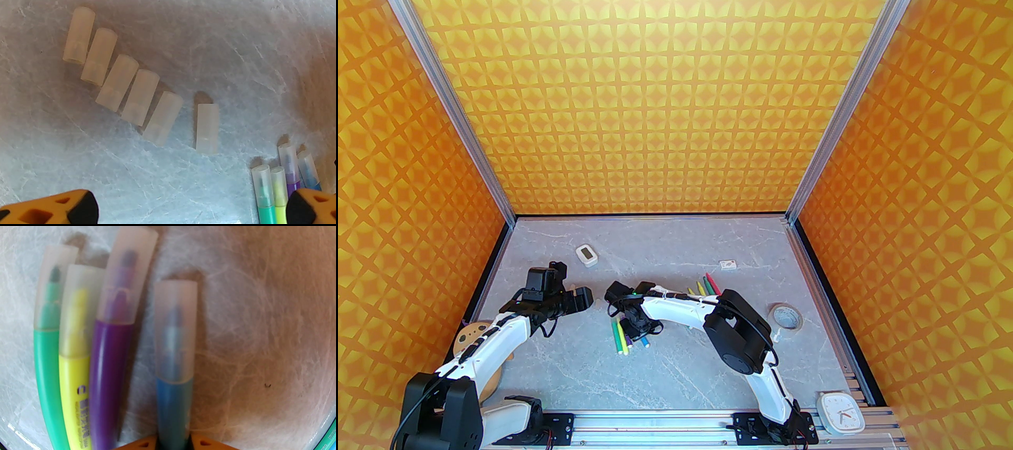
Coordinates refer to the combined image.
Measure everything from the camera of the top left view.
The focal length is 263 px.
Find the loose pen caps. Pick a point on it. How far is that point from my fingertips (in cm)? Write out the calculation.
Where the fingertips would meet: at (172, 193), depth ≈ 9.2 cm
Loose pen caps: at (125, 82), depth ≈ 16.9 cm
Forward = object depth − fingertip depth = 16.9 − 9.2 = 7.7 cm
Right of the fingertips ≈ -3.4 cm
Down from the fingertips ≈ -4.0 cm
Straight-line distance = √(forward² + right² + down²) = √(7.7² + (-3.4)² + (-4.0)²) = 9.3 cm
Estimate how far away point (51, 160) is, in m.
0.149
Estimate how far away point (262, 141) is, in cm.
20.8
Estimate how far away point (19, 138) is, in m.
0.143
